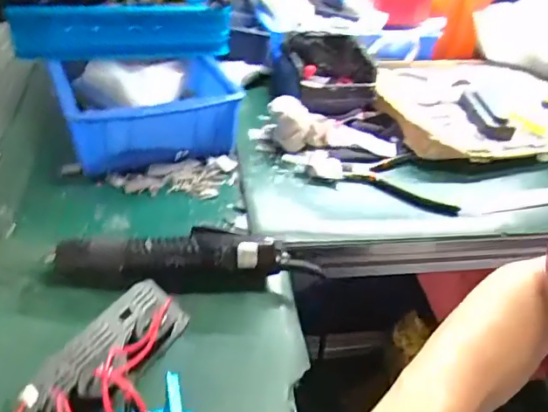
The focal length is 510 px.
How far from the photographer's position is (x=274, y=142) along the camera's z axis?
0.67 m

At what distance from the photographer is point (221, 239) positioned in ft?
1.54

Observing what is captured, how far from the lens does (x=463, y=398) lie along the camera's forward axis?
1.097 ft

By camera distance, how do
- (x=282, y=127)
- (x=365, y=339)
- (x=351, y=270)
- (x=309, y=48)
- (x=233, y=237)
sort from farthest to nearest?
1. (x=365, y=339)
2. (x=309, y=48)
3. (x=282, y=127)
4. (x=351, y=270)
5. (x=233, y=237)

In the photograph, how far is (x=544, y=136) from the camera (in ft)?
2.24

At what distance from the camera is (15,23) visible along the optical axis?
58.9 centimetres

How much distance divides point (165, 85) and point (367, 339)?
790mm

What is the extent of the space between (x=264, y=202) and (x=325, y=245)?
0.322 feet

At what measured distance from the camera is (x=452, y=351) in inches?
14.73

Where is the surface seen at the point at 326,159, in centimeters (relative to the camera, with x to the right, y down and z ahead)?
(6.7, -5.9, 64.9)

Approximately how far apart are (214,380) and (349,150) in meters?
0.36

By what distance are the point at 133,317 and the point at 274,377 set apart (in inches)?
4.92

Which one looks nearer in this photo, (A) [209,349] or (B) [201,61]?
(A) [209,349]

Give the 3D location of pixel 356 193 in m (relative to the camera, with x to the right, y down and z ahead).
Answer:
(0.099, -0.015, 0.617)

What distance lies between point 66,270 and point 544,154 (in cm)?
60.1

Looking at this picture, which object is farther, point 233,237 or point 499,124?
point 499,124

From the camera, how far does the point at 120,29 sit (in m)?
0.63

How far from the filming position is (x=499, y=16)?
0.85 meters

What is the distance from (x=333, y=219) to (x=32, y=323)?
0.33 m

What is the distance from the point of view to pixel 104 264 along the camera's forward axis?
0.46 meters

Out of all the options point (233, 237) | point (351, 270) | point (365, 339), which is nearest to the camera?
point (233, 237)

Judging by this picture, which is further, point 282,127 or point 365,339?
point 365,339

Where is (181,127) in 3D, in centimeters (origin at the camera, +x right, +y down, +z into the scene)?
(-10.5, -9.0, 58.5)
